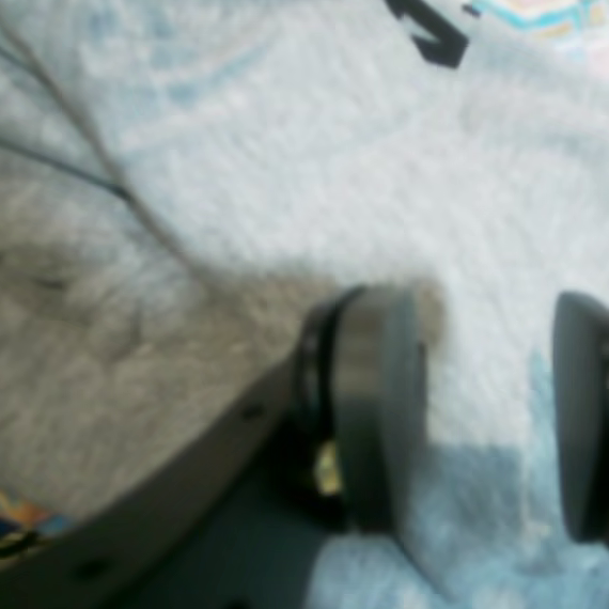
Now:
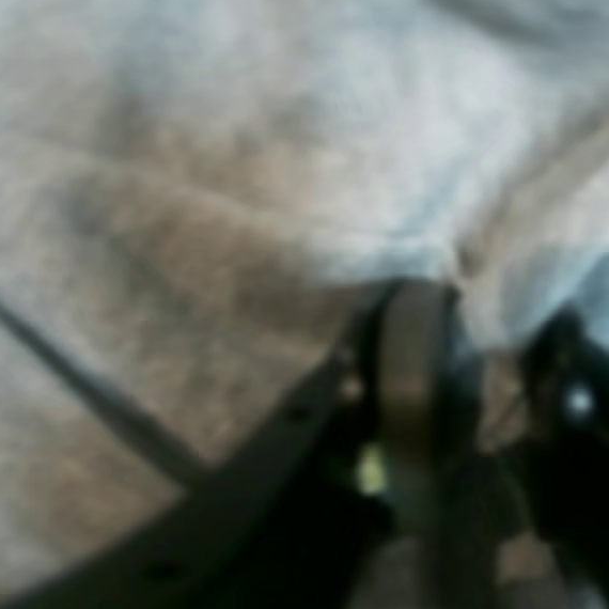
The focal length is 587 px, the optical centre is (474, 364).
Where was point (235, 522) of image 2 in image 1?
on the gripper
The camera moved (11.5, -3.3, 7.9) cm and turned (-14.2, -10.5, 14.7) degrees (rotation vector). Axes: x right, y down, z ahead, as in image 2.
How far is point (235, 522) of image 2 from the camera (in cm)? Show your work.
Same point in image 1: it moves with the camera, so can't triangulate
Estimated depth ≈ 6.4 cm
